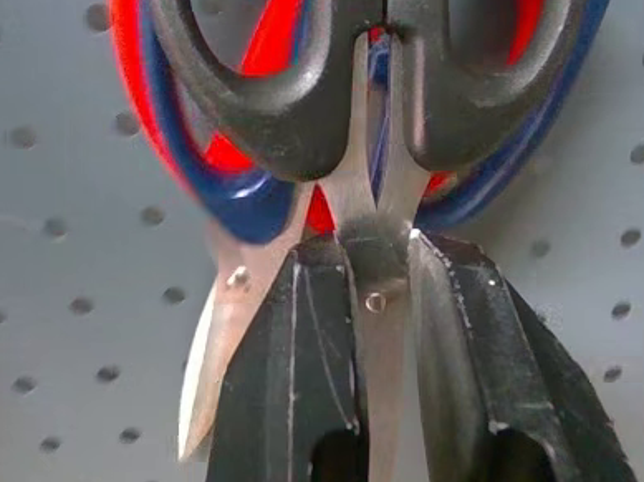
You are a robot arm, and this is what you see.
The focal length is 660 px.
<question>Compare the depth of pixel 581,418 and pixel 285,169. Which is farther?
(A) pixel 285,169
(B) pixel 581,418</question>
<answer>A</answer>
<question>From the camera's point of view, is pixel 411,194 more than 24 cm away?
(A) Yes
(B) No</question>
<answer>B</answer>
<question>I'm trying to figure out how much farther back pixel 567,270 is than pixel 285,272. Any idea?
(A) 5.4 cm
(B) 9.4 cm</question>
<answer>B</answer>
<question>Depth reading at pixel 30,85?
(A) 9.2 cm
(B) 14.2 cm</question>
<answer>B</answer>
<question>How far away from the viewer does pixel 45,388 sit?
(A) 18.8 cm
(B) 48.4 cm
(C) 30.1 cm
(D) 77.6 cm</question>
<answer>A</answer>
